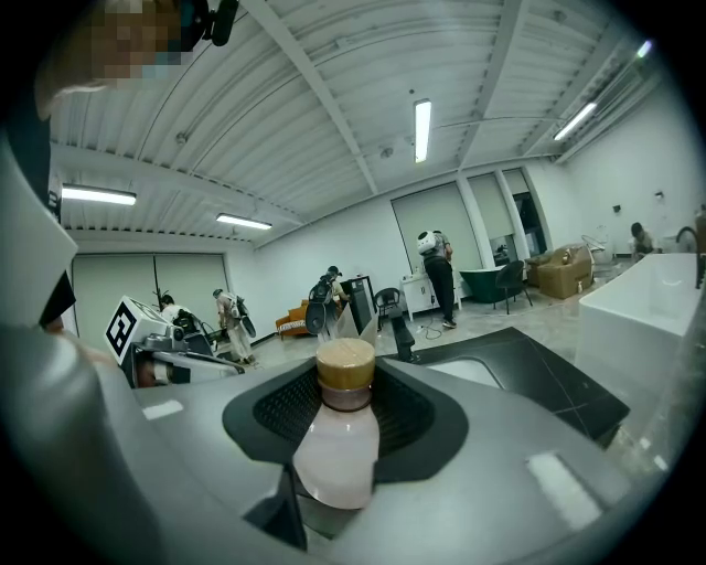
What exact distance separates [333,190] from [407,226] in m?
1.72

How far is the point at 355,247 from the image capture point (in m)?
3.68

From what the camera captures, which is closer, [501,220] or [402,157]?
[402,157]

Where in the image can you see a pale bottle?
[335,447]

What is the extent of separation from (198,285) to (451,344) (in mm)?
4488

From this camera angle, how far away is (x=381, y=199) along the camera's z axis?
3465 mm

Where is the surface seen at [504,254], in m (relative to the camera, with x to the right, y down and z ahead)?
(3.333, -0.529, 2.879)

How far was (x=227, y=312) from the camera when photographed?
2.48 meters

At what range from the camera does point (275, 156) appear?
1758 millimetres

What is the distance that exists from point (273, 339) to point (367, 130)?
4.85 meters

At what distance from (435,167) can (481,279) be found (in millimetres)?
2385

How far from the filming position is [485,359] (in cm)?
36.4

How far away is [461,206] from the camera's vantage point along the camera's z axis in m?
3.07

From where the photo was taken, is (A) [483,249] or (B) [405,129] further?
(A) [483,249]

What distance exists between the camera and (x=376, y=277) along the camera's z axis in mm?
3592

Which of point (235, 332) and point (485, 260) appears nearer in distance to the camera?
point (235, 332)

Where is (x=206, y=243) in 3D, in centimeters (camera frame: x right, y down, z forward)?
(-336.3, -81.8, 311.6)

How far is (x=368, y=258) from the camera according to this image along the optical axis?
3.62m
